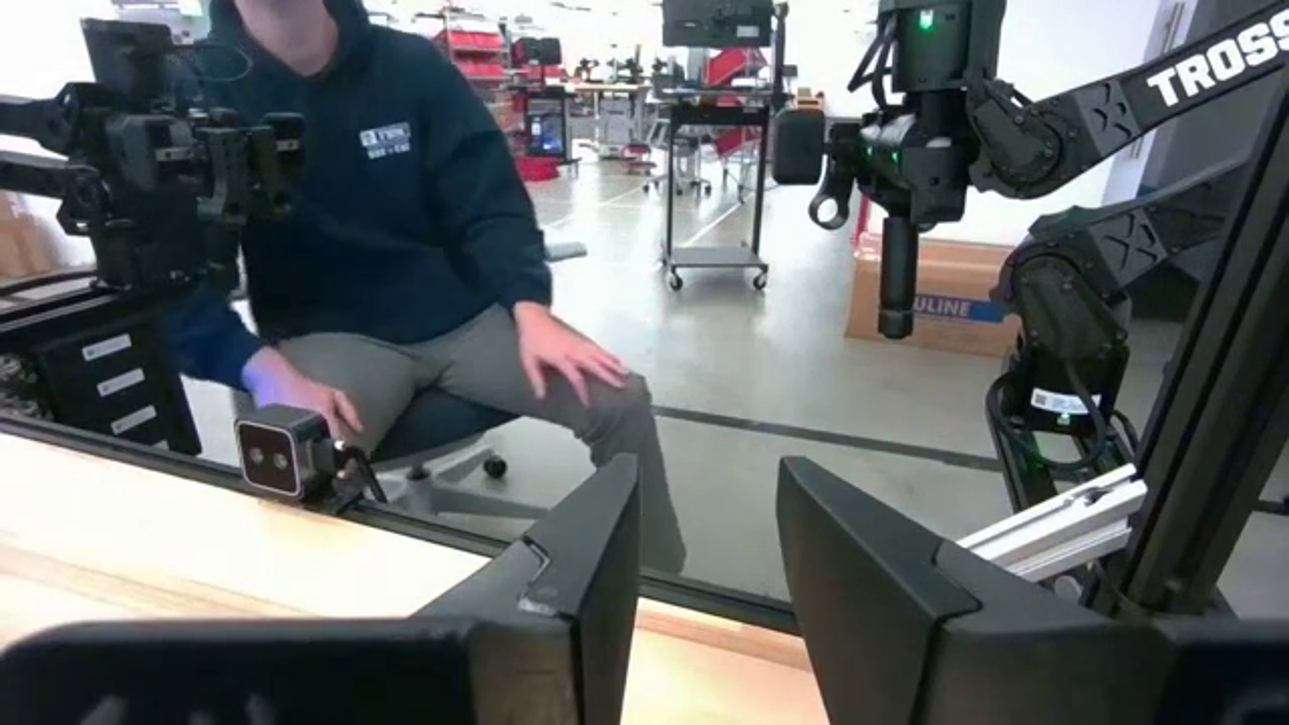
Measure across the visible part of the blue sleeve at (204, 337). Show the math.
Actual size ≈ 10.4 cm
Endpoints: (177, 304), (243, 383)
Size in the image = sqrt((243 - 177)^2 + (383 - 304)^2) = 103 px
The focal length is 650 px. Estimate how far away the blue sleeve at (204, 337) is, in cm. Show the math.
Depth = focal length * actual size / size in the image = 650 * 10.4 / 103 = 65.6 cm
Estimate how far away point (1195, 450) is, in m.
0.227
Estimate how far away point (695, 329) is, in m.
2.482
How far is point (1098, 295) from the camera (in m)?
0.423
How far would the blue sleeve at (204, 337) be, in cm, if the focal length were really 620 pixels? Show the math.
Depth = focal length * actual size / size in the image = 620 * 10.4 / 103 = 62.6 cm
